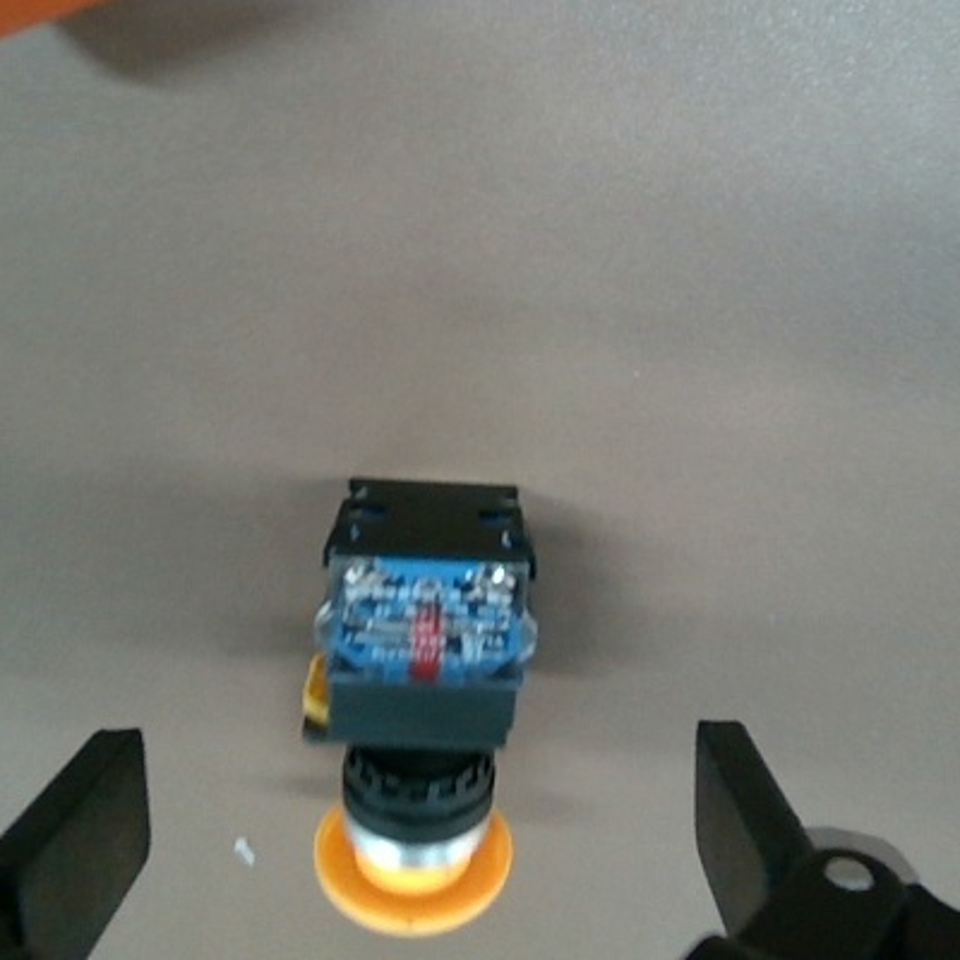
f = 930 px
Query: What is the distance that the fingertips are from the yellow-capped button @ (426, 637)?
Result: Straight-line range from the fingertips to the yellow-capped button @ (426, 637): 23 millimeters.
